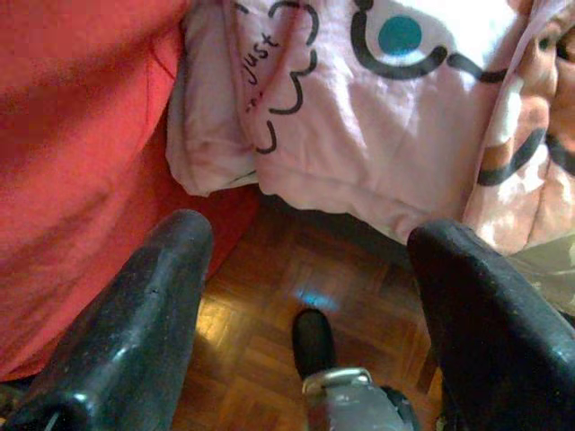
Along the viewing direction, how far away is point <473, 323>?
7.1 cm.
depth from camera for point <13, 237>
24.1 cm.
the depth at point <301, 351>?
63.0 cm.
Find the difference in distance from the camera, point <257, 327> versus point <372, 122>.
41.1 cm.
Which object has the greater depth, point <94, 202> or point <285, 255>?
Point <285, 255>.
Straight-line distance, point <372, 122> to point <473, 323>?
20.3 cm.
